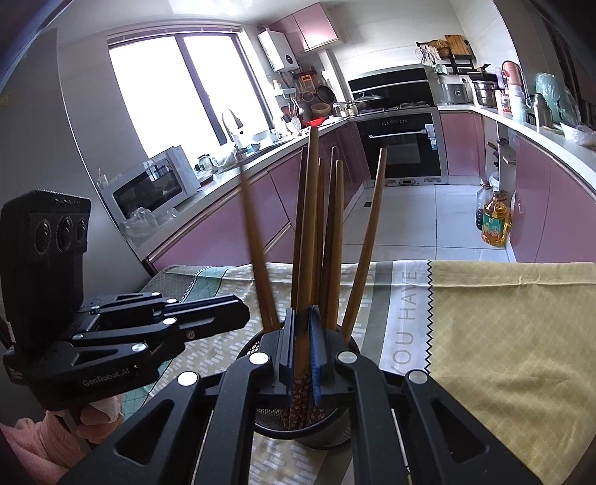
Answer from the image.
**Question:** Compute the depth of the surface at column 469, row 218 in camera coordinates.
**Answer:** 135 centimetres

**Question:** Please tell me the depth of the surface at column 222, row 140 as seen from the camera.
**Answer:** 159 centimetres

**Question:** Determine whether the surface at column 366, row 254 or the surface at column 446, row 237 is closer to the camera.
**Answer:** the surface at column 366, row 254

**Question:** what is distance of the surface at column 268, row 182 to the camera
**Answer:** 109 centimetres

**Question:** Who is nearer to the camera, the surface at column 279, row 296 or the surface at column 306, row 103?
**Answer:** the surface at column 279, row 296

